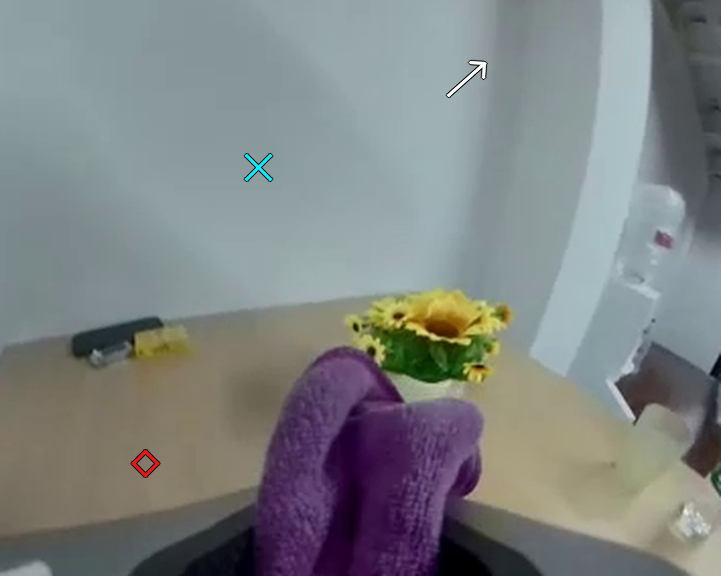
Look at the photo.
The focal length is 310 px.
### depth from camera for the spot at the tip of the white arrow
30 in

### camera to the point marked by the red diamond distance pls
10 in

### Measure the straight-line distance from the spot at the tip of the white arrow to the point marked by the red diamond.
44 in

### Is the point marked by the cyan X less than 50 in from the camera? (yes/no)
yes

